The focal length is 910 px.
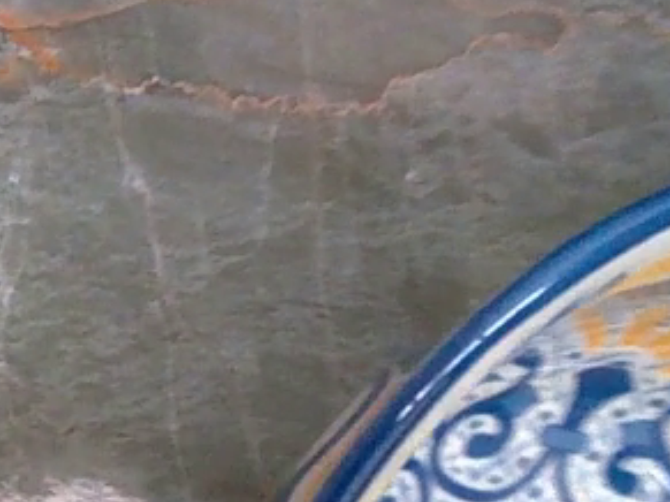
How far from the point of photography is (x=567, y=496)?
125 millimetres

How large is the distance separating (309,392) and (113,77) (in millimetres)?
50

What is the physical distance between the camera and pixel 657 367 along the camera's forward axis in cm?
12.1

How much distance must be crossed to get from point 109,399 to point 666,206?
0.246 feet

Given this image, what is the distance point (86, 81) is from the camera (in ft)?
0.364

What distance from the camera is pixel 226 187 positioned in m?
0.118

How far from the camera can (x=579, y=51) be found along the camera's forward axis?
0.420ft

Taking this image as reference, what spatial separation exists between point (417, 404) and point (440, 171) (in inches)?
2.52

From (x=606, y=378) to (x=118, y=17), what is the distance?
0.077 m

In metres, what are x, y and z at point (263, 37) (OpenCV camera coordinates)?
(-0.009, -0.027, 0.116)

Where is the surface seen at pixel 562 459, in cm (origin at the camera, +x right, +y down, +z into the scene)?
(3.0, 2.8, 12.4)

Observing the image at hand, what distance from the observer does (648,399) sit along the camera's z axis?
0.124m

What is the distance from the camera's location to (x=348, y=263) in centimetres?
12.5

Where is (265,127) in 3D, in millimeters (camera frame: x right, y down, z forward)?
(-9, -16, 118)

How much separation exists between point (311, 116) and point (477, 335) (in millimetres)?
58

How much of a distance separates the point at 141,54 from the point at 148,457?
54mm

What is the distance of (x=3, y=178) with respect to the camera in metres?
0.110

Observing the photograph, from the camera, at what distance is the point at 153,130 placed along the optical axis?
0.114 meters
